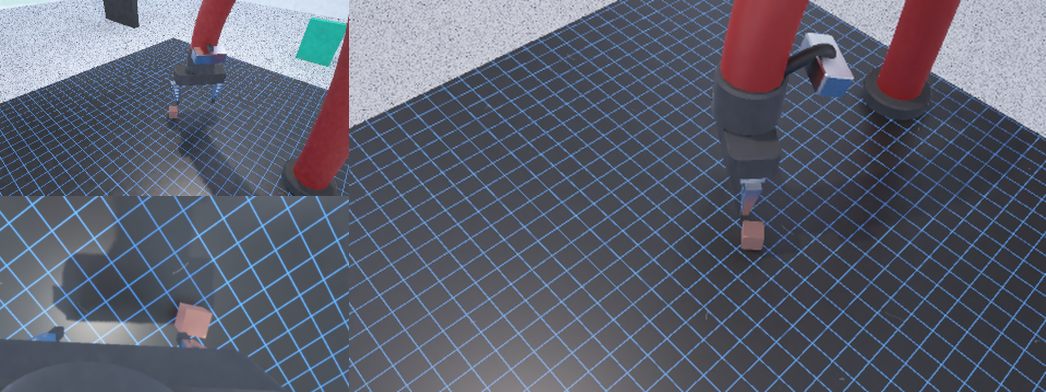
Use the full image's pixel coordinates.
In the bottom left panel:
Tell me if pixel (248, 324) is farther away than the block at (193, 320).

Yes.

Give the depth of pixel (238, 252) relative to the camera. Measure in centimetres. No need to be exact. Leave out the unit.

19

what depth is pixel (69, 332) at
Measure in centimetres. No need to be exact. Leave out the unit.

17

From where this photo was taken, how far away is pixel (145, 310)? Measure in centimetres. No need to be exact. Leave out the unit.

18

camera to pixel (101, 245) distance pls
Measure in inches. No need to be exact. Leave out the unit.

6

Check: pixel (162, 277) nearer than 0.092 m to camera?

No.

